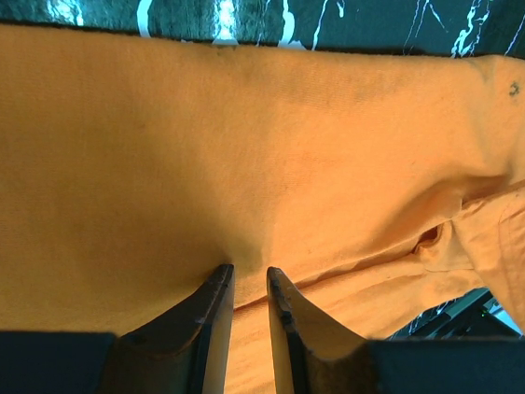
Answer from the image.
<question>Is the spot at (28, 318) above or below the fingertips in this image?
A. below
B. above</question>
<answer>A. below</answer>
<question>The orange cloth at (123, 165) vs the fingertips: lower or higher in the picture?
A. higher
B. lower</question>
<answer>A. higher</answer>
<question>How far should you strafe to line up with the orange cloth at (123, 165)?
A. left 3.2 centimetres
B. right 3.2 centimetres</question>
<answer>A. left 3.2 centimetres</answer>
